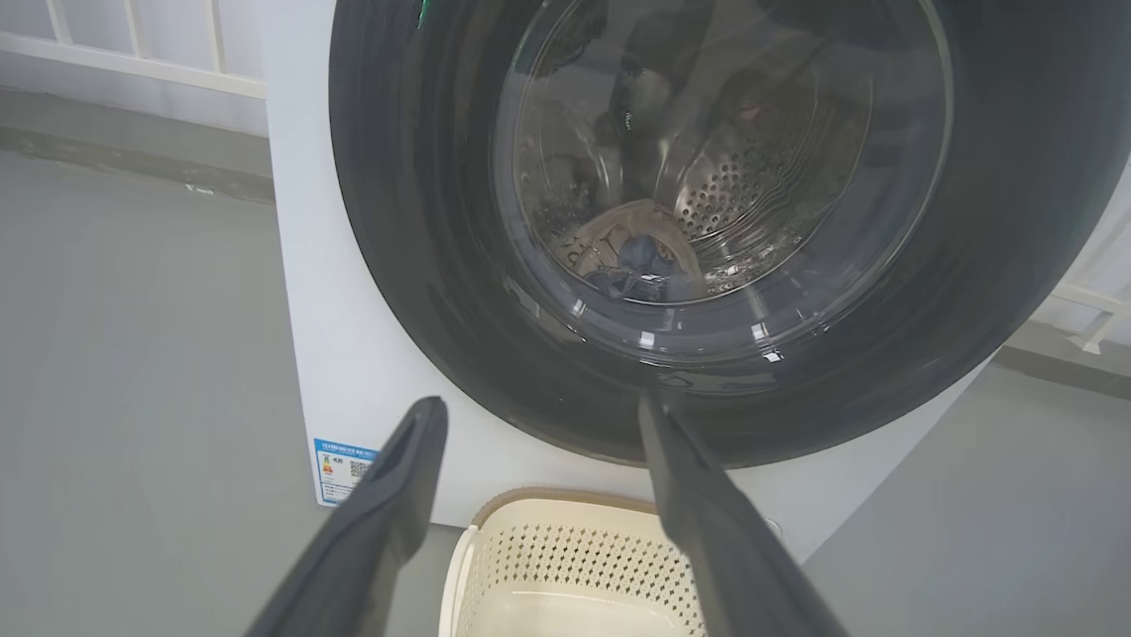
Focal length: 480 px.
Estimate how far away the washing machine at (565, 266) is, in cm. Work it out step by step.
Real size: about 54.1 cm
Edge pixels: (284, 266), (1067, 266)
Size in the image = 1067 - 284 = 783 px
Distance from the camera = focal length * real size / size in the image = 480 * 54.1 / 783 = 33.2 cm
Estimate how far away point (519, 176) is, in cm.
33.9
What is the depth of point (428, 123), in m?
0.29
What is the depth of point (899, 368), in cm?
34.4
